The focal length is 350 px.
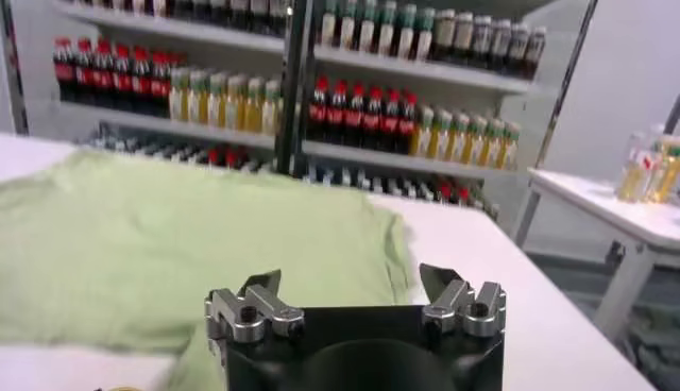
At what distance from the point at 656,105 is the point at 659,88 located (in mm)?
96

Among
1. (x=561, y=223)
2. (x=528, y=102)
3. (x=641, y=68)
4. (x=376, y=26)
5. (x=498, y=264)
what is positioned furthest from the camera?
(x=561, y=223)

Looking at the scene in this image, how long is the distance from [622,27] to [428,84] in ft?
4.14

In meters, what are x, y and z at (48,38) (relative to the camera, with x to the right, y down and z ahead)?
(-1.533, -0.833, 1.814)

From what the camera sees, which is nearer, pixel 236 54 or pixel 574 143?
pixel 236 54

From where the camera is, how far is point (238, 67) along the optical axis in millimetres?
1311

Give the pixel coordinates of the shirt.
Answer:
(160,244)

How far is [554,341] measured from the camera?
0.31 meters

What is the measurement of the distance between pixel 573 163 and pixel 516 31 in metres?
1.17

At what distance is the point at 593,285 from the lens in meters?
2.11

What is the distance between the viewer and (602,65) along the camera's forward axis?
185.8 cm

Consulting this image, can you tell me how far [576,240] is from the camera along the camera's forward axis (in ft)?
7.77

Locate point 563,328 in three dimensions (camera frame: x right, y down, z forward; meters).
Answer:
(0.206, 0.121, 0.328)

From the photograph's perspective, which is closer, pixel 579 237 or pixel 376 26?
pixel 376 26

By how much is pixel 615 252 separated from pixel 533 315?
261.7cm

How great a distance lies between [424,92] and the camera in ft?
4.44

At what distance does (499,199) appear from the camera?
1514 millimetres

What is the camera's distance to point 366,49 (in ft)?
3.97
